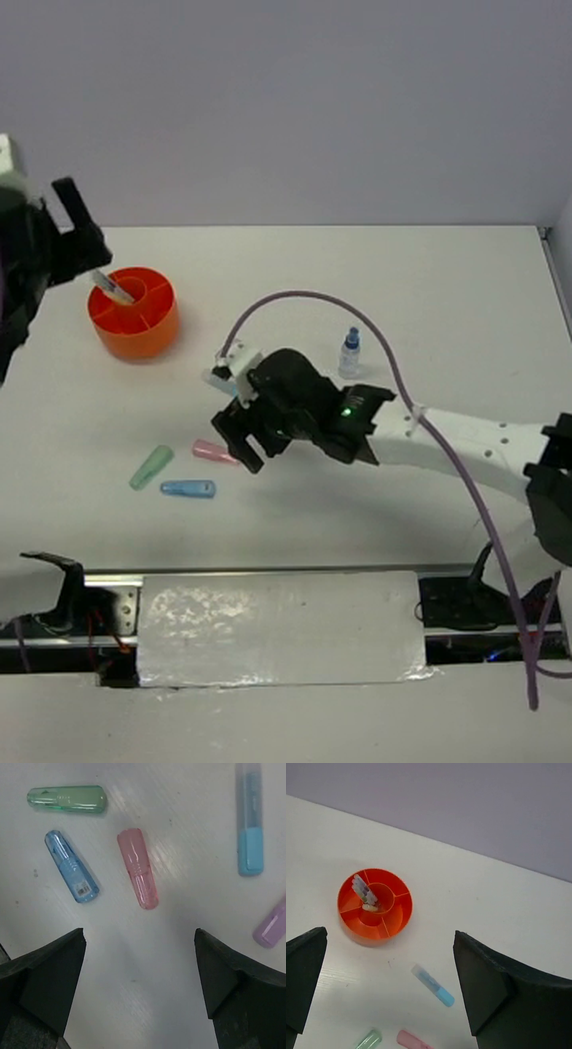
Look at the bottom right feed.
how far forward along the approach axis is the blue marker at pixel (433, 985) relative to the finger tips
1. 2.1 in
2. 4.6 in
2. 4.6 in
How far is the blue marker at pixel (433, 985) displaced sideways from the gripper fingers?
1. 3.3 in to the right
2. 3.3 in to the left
1. 3.3 in to the right
